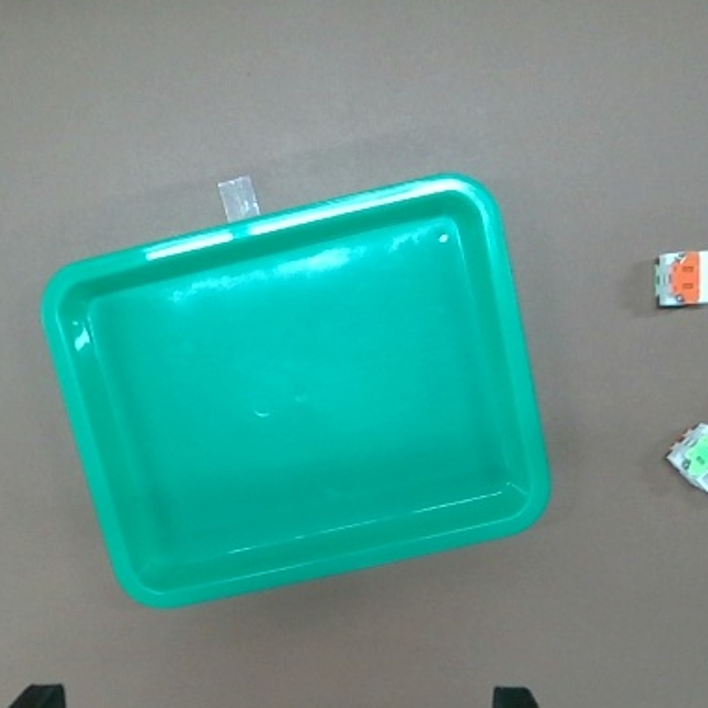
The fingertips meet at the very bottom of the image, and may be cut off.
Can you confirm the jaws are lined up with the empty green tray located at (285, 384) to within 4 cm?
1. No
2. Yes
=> 1
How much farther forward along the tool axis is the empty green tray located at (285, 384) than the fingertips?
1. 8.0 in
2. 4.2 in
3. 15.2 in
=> 3
